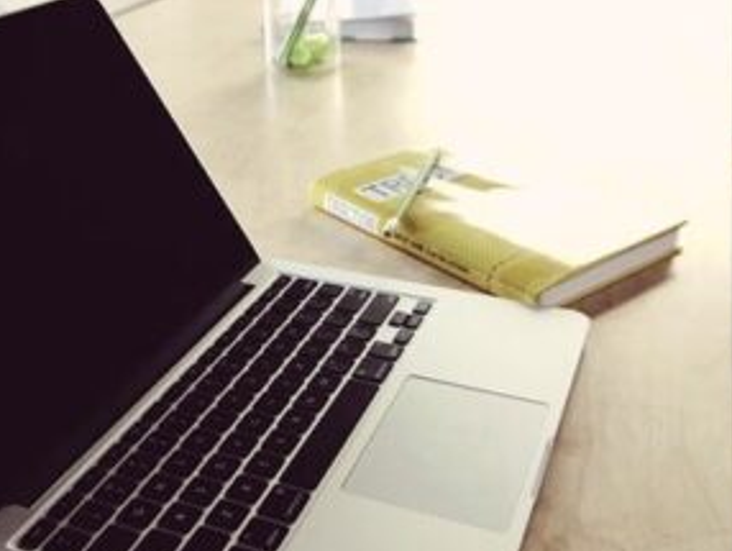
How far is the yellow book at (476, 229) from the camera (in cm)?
74.2
